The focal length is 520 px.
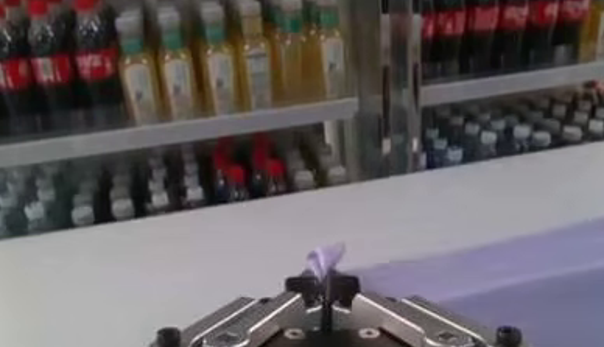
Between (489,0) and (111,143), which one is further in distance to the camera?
(489,0)

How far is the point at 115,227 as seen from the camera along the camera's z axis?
0.428 meters

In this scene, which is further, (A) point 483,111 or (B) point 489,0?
(A) point 483,111

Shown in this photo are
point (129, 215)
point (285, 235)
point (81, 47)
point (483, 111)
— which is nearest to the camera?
point (285, 235)

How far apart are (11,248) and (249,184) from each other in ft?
2.201

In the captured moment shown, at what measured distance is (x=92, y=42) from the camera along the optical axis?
872 millimetres

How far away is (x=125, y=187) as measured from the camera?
107.2 centimetres

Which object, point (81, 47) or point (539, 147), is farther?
point (539, 147)

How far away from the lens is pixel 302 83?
3.301ft

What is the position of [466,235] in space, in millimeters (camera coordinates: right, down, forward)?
(123, 46, 389)

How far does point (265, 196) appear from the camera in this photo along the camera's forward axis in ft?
3.462

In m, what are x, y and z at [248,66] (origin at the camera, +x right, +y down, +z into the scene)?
(-0.101, -0.201, 0.954)

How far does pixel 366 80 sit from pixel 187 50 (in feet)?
1.112

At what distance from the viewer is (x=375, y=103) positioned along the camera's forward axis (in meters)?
0.951

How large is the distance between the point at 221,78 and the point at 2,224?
49.0 centimetres

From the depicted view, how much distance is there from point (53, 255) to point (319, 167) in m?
0.778

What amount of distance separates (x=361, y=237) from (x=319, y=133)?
0.875 metres

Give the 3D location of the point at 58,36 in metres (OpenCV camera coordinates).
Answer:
(-0.418, -0.234, 0.860)

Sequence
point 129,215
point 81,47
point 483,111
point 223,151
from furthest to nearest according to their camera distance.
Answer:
point 483,111
point 223,151
point 129,215
point 81,47

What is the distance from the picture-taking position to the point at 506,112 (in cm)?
137.4

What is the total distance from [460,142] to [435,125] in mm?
113

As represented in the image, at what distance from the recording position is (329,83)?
100.2 centimetres

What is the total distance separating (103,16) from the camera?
88.8 cm
